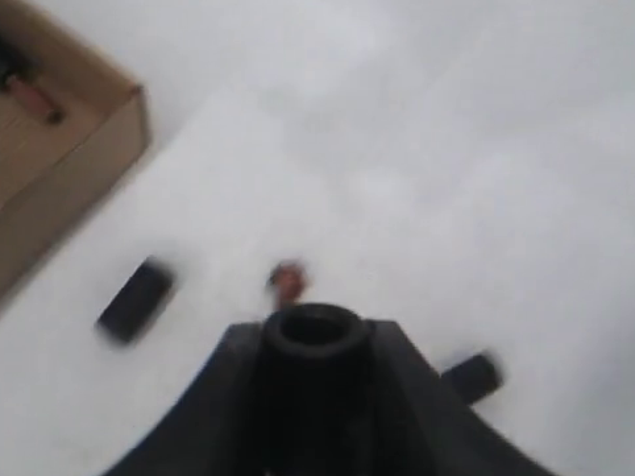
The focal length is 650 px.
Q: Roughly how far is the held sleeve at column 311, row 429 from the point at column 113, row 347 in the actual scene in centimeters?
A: 21.2
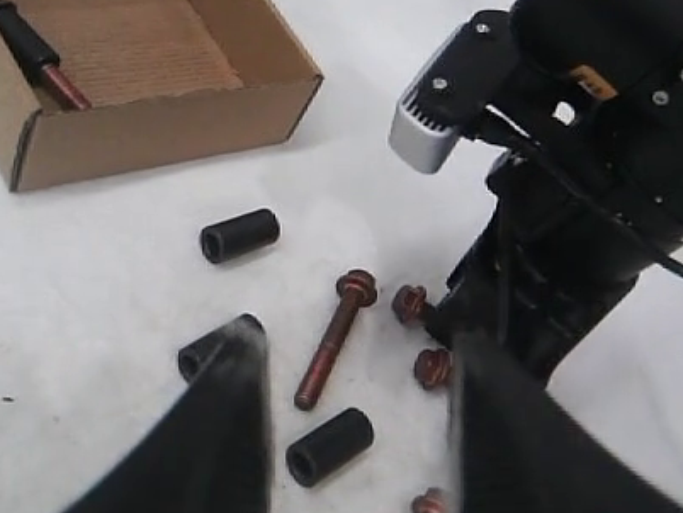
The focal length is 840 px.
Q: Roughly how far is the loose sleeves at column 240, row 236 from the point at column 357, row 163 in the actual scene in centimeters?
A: 10.6
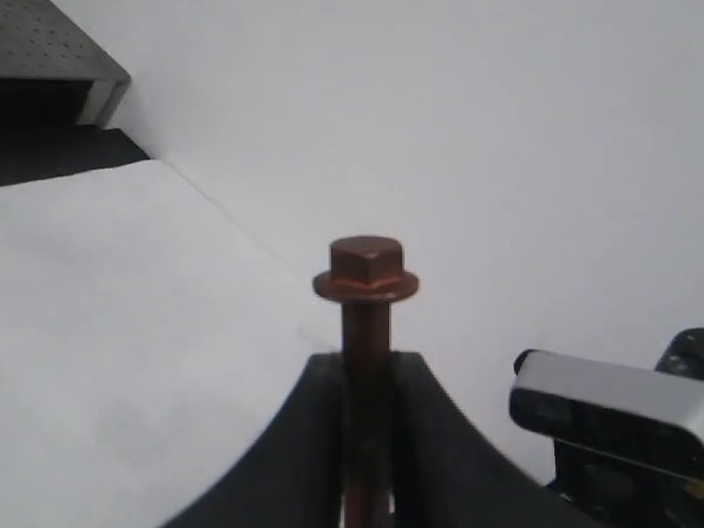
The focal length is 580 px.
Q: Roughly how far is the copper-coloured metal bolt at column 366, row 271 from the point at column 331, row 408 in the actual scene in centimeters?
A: 2.3
